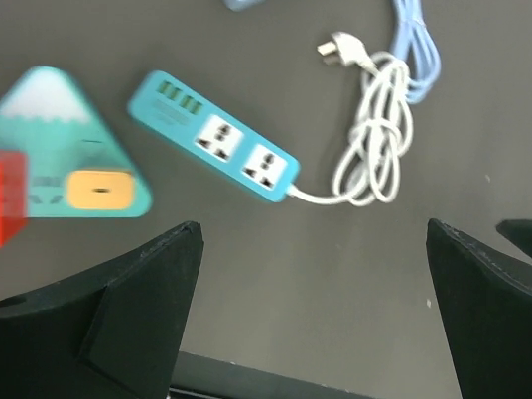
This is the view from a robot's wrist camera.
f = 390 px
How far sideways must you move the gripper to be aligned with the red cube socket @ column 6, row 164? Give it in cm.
Something like 20.2 centimeters left.

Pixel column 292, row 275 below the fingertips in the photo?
Yes.

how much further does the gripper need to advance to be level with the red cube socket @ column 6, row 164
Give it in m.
Approximately 0.087 meters.

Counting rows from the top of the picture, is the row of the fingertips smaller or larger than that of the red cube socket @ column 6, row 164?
The row number is larger for the fingertips.

